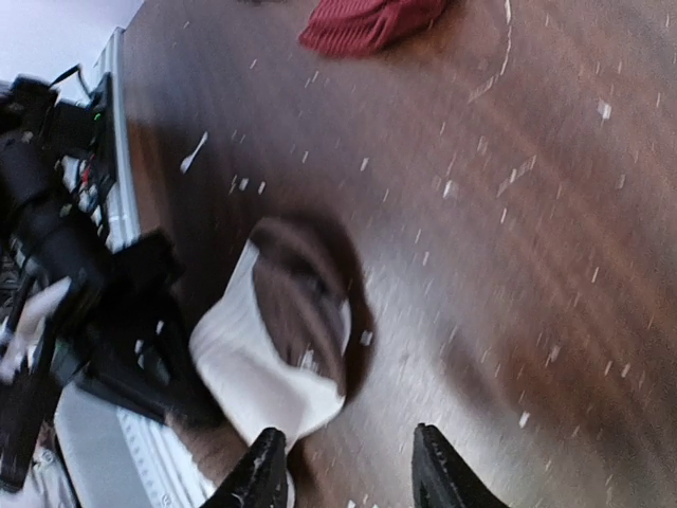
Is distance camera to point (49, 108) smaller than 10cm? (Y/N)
N
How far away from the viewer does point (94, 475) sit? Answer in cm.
Around 35.6cm
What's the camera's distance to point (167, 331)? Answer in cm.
Around 18.4cm
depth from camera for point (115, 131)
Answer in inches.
Around 13.3in
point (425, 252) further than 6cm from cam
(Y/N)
Y
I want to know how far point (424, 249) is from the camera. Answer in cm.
Around 13.8cm
